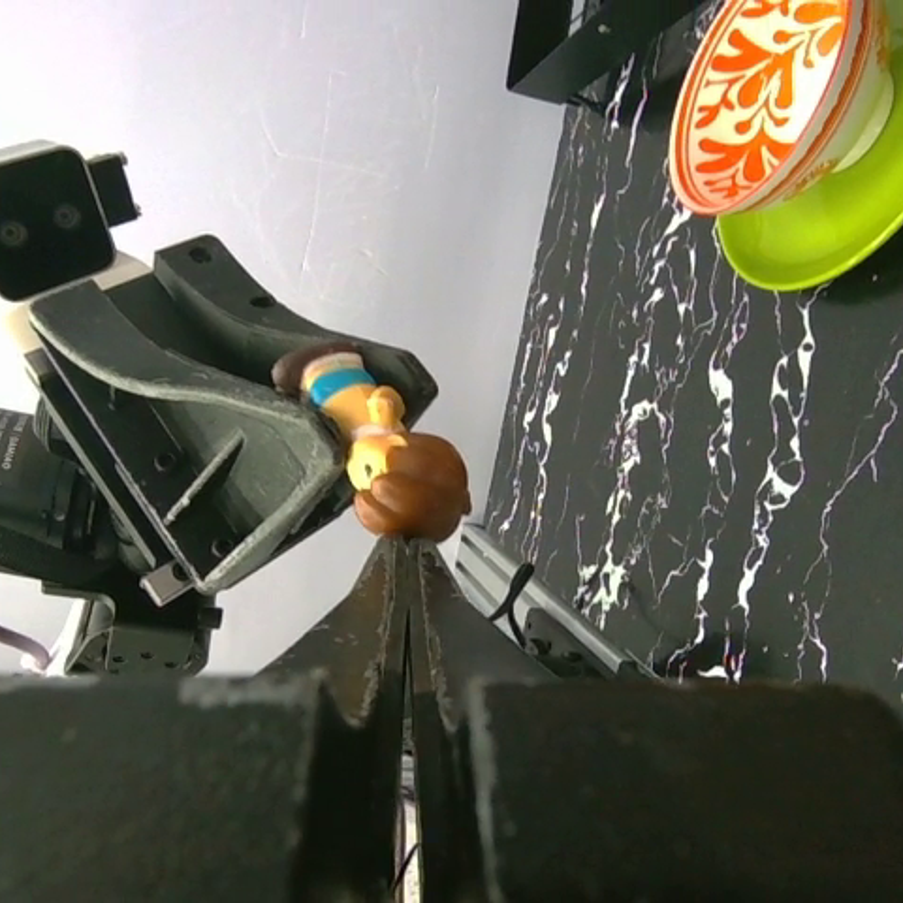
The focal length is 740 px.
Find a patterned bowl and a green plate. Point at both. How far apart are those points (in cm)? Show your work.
Patterned bowl: at (787, 95), depth ≈ 36.2 cm
Green plate: at (798, 243), depth ≈ 36.0 cm
Offset across the image ≈ 7.5 cm
Depth offset = 36.2 − 36.0 = 0.2 cm
Straight-line distance = √(offset across the image² + depth offset²) = √(7.5² + 0.2²) = 7.5 cm
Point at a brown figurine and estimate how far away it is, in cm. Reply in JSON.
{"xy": [405, 475], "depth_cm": 14.4}
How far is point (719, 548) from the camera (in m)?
0.399
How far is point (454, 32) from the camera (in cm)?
69.3
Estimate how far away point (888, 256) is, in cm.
31.8
